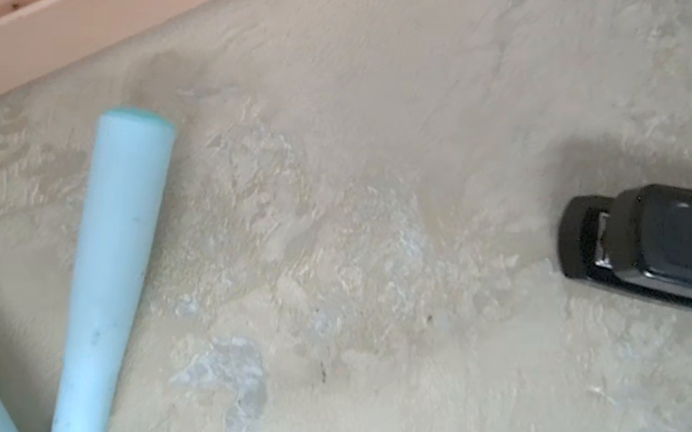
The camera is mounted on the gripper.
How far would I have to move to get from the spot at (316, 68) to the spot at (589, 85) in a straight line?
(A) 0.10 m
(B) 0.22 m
(A)
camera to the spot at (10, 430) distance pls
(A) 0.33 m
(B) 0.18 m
(B)
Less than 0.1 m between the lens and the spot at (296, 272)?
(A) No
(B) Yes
(A)
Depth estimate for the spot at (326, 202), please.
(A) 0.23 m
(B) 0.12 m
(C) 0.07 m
(A)
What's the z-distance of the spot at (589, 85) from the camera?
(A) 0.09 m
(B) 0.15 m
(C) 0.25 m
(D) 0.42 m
(C)
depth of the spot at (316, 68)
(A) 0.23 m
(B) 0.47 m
(A)
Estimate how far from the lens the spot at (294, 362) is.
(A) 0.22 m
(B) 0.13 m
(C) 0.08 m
(A)
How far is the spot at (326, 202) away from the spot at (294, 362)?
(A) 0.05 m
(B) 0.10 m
(A)
